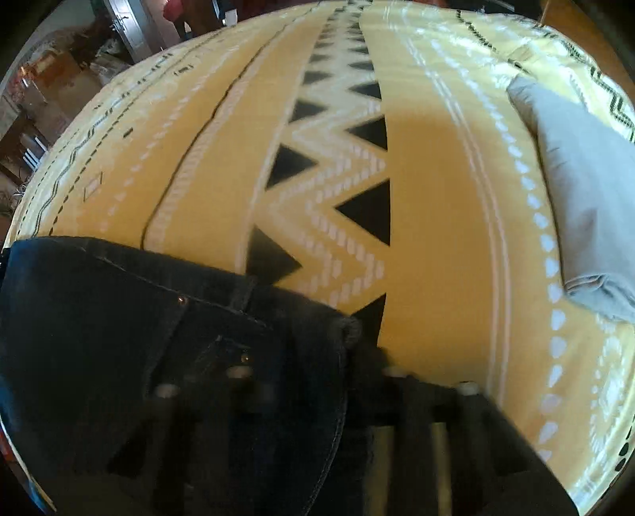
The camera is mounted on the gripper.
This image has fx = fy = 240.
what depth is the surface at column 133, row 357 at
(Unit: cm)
About 13.1cm
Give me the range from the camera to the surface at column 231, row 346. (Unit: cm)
About 12.6cm
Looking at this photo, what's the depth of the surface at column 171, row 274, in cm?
About 14.2cm
